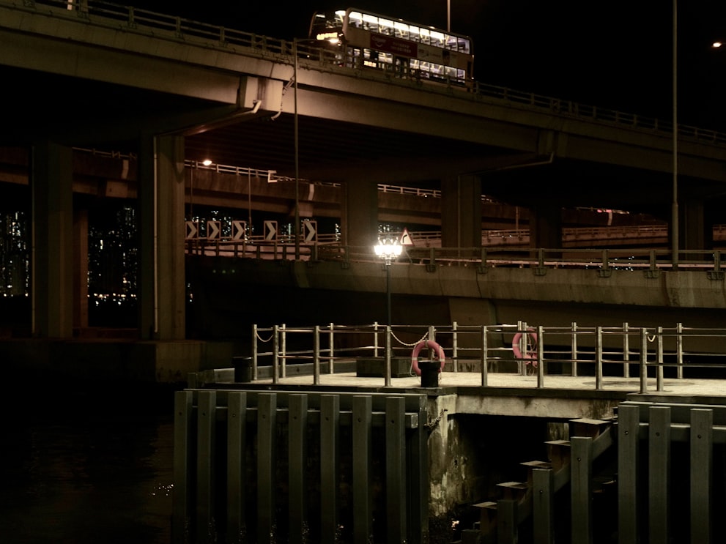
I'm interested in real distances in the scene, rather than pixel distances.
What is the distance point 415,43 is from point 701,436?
44.1m

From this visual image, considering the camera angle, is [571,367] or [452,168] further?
[452,168]

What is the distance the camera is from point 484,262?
42567 mm

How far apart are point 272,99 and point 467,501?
31.0 m

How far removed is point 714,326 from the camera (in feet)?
117

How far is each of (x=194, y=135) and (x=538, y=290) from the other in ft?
69.4

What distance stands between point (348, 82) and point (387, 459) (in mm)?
35030

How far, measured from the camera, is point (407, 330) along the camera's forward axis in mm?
47002

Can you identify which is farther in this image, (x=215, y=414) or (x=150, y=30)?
(x=150, y=30)

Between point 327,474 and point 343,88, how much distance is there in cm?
3492

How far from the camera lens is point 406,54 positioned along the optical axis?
54408 millimetres

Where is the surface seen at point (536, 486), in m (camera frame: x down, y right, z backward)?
(2.69, 2.18, -14.03)

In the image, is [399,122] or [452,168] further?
[452,168]

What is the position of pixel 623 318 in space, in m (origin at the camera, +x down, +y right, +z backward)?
(1.57, 8.86, -37.95)

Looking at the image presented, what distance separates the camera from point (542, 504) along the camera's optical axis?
1403cm

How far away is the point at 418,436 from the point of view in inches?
617

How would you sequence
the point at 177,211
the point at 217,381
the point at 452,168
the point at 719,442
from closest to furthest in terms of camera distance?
the point at 719,442 < the point at 217,381 < the point at 177,211 < the point at 452,168

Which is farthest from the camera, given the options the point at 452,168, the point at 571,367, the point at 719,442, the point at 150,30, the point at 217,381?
the point at 452,168

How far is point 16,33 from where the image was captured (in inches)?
1457

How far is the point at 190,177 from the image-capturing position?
6905cm

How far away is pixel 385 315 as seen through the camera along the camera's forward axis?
158 ft

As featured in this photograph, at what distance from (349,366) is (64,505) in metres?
6.37

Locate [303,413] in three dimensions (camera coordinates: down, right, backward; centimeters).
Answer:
(199, -83, -1569)
